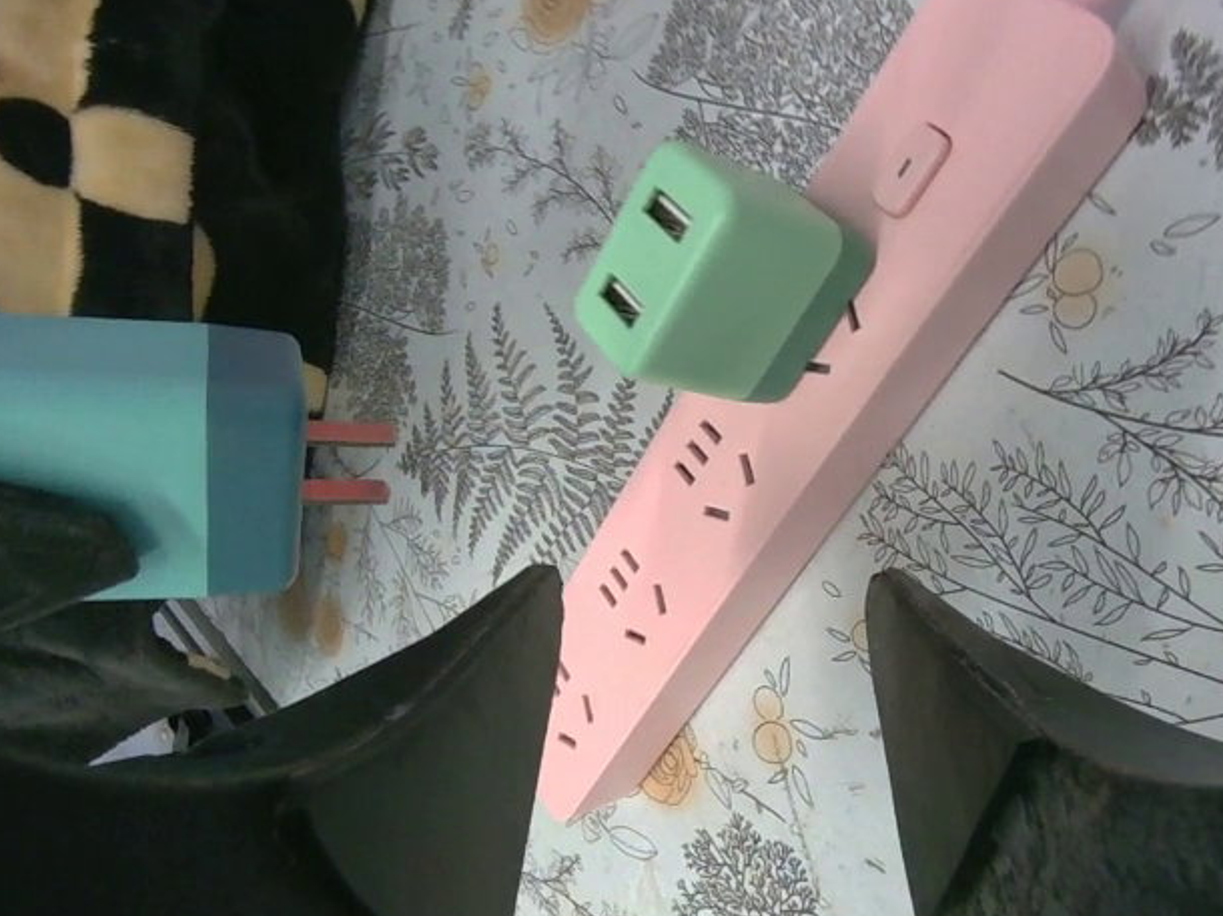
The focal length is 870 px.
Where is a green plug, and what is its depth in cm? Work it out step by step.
Location: (712, 275)
Opposite edges: (671, 386), (777, 179)
Size in pixels = sqrt((777 - 671)^2 + (386 - 179)^2) = 233 px
Real size ≈ 4.3 cm
Depth = focal length * real size / size in pixels = 870 * 4.3 / 233 = 16.1 cm
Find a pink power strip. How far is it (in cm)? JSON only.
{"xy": [825, 411], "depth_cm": 18.4}
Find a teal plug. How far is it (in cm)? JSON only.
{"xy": [123, 453], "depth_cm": 12.2}
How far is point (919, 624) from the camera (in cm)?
11.5
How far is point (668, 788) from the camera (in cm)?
25.2
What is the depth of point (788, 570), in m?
0.213
